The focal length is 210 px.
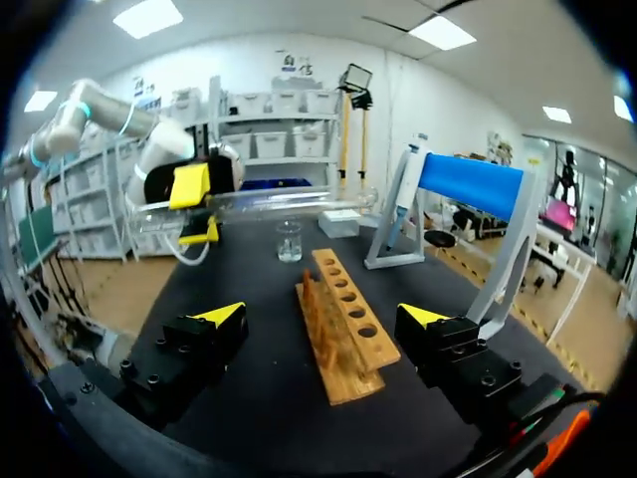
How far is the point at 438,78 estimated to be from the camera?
7.322ft

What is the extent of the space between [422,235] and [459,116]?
348.5 cm

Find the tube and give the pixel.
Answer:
(280, 204)

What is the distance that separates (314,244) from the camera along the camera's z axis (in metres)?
0.597

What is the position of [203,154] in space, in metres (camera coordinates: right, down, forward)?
(-0.118, -0.077, 0.174)

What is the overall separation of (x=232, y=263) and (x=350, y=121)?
230.7 centimetres

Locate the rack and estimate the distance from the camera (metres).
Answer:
[343, 319], 0.221 metres

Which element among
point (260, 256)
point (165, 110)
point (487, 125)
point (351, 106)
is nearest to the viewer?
point (260, 256)

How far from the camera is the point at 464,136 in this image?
106.31 inches

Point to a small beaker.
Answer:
[290,242]

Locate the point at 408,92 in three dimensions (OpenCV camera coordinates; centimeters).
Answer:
(118.9, -195.0, 225.5)

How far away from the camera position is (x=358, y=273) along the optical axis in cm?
45.7

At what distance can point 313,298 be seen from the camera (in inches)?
11.19

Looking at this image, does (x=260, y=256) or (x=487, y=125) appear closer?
(x=260, y=256)

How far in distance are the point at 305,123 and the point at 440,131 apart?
6.856 ft

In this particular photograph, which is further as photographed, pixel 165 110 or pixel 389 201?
pixel 165 110

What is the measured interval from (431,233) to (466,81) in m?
3.018

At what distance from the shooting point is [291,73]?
1893 millimetres

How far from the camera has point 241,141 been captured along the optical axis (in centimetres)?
165.0

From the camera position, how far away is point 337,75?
2.011 meters
